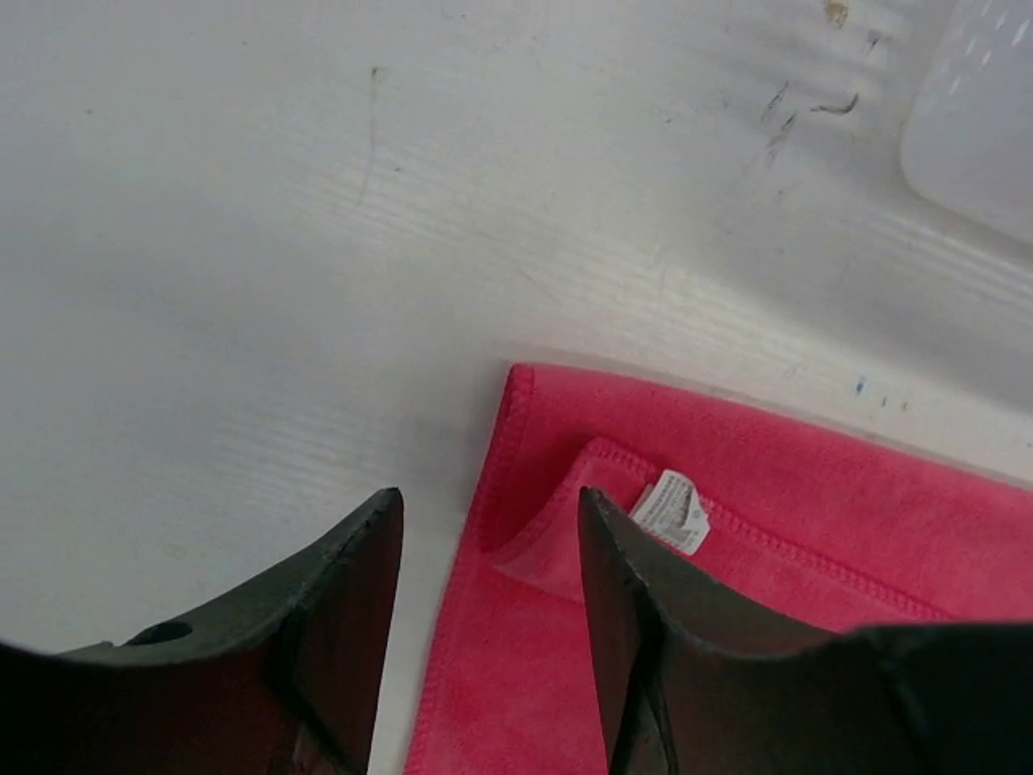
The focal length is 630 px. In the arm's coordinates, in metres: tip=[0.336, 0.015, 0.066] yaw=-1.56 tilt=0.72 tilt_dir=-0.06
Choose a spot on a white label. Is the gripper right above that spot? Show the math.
White label: at (669, 509)
Where the gripper would land: (488, 452)
Error right in the image: about 0.056 m
Error up in the image: about -0.018 m
Image right, in the arm's axes = (cos(yaw), sin(yaw)) = (cos(-1.56), sin(-1.56)) = (0.011, -1.000)
Image up, in the arm's axes = (-sin(yaw), cos(yaw)) = (1.000, 0.011)
Move = error right * image right + error up * image up = 0.056 * (0.011, -1.000) + (-0.018) * (1.000, 0.011) = (-0.017, -0.056) m
Target = tip + move = (0.336, 0.015) + (-0.017, -0.056) = (0.319, -0.041) m
Length of the move = sqrt((-0.017)^2 + (-0.056)^2) = 0.059 m
Lined up (within 0.02 m)? 0.059 >= 0.02, so no
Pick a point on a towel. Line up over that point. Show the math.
Towel: at (844, 532)
Where the gripper would land: (488, 452)
Error right in the image: about 0.118 m
Error up in the image: about -0.028 m
Image right, in the arm's axes = (cos(yaw), sin(yaw)) = (cos(-1.56), sin(-1.56)) = (0.011, -1.000)
Image up, in the arm's axes = (-sin(yaw), cos(yaw)) = (1.000, 0.011)
Move = error right * image right + error up * image up = 0.118 * (0.011, -1.000) + (-0.028) * (1.000, 0.011) = (-0.027, -0.118) m
Target = tip + move = (0.336, 0.015) + (-0.027, -0.118) = (0.309, -0.103) m
Length of the move = sqrt((-0.027)^2 + (-0.118)^2) = 0.121 m
Lined up already (within 0.02 m)? 0.121 >= 0.02, so no
